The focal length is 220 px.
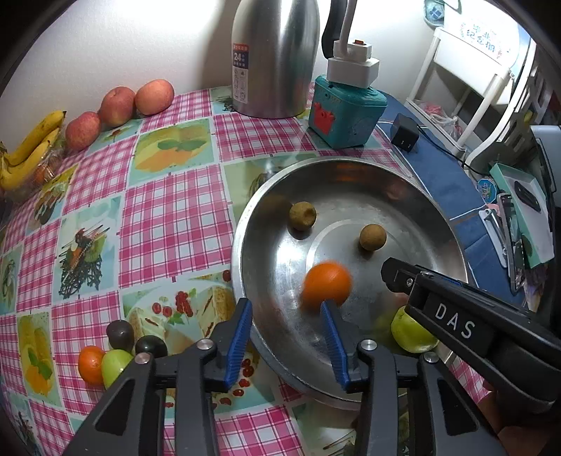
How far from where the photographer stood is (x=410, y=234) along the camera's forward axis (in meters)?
0.208

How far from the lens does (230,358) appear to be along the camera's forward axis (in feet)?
0.222

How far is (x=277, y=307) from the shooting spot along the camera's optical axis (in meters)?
0.162

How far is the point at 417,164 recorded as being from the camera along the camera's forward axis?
273 millimetres

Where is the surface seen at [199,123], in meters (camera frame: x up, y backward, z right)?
(0.178, -0.257, -0.122)

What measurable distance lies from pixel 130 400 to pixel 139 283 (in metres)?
0.139

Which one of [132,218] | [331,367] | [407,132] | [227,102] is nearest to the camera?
[331,367]

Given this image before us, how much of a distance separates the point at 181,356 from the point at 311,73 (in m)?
0.346

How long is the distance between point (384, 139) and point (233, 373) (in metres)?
0.363

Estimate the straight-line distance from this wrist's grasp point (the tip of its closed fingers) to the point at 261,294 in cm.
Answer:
2.9

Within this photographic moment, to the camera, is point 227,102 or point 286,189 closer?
point 286,189

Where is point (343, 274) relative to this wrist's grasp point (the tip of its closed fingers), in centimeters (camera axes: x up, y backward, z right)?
(1.5, -2.1, 4.3)

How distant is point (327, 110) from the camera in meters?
0.219

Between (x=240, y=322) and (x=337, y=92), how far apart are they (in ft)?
0.788

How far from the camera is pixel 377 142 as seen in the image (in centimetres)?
28.3

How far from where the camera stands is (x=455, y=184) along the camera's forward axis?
0.273 m

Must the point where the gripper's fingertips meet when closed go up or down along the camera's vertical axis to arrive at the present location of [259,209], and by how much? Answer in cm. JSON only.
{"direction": "up", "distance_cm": 6.4}

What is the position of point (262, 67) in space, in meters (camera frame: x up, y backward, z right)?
(0.231, -0.205, -0.028)

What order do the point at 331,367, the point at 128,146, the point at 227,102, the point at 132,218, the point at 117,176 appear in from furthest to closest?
1. the point at 227,102
2. the point at 128,146
3. the point at 117,176
4. the point at 132,218
5. the point at 331,367

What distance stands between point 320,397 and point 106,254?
0.226 m

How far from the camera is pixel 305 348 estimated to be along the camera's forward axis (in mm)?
150

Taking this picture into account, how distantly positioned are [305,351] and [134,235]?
18.8cm

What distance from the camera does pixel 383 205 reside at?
0.217m

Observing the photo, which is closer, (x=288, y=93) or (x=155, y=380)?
(x=155, y=380)

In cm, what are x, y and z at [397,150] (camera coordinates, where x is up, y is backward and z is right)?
(15.2, -28.2, 17.8)

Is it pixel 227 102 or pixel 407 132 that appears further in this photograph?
pixel 227 102

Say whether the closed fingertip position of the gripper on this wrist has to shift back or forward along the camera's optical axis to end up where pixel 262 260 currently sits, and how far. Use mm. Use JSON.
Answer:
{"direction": "forward", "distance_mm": 38}
